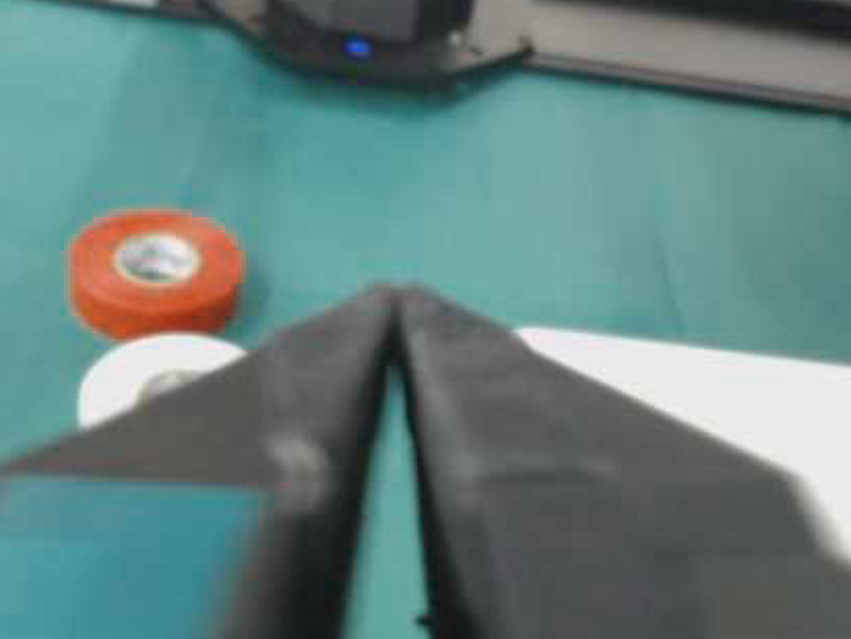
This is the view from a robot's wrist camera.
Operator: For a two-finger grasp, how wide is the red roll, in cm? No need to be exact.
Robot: The red roll: about 7 centimeters.
